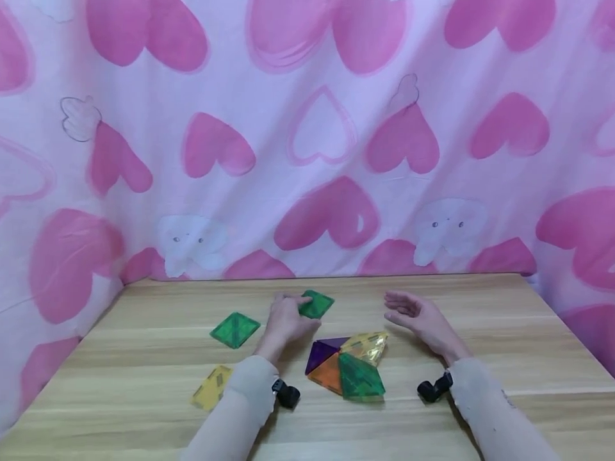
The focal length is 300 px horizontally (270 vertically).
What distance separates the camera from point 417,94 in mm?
555

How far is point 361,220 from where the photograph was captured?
27.38 inches

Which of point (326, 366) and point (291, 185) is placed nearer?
point (326, 366)

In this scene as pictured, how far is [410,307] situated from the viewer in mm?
643

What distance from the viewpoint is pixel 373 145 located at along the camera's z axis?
0.602m

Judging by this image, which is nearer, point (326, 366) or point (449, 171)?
point (326, 366)

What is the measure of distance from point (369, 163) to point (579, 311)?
1.862ft

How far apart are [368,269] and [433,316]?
22.4 centimetres

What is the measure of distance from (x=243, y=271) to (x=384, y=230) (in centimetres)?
36.7

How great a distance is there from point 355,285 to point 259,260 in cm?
24.7

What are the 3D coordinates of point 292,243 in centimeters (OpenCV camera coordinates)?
(-3.4, 3.4, 71.1)

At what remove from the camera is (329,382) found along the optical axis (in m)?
0.515

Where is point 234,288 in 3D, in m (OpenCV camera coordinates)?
(-0.181, 0.162, 0.759)

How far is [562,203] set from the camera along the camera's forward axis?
2.000 feet

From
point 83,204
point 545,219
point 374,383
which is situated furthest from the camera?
point 545,219

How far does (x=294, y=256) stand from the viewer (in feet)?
2.405

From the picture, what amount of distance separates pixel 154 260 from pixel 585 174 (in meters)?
0.987

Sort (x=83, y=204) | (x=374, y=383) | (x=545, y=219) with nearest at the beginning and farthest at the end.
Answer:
(x=374, y=383), (x=83, y=204), (x=545, y=219)

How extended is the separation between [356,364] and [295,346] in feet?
0.425

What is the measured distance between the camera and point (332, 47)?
19.98 inches

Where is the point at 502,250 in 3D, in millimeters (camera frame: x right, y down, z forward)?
(485, 55, 714)

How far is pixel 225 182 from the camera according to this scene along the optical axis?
0.632m
